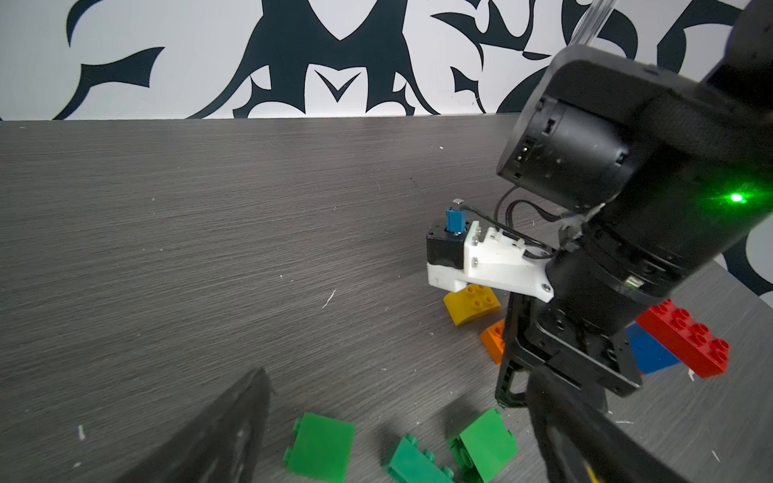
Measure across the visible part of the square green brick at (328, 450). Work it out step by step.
True size ~ 3.9 cm
Endpoints: (294, 442), (350, 455)
Apparent size = sqrt((350 - 294)**2 + (455 - 442)**2) = 57 px
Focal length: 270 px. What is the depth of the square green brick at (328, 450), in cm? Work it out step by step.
Depth = focal length * true size / apparent size = 270 * 3.9 / 57 = 18.5 cm
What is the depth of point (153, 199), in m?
0.315
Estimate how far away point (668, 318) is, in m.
0.243
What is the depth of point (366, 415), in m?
0.229
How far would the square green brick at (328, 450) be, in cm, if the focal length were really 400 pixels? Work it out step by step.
Depth = focal length * true size / apparent size = 400 * 3.9 / 57 = 27.4 cm
